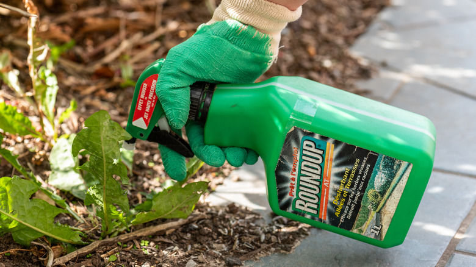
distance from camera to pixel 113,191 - 602 millimeters
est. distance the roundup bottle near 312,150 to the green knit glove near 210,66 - 117 millimeters
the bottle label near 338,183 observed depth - 583 millimeters
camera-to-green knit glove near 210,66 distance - 601 millimeters
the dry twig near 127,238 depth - 632 millimeters
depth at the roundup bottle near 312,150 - 579 millimeters
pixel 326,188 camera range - 589 millimeters
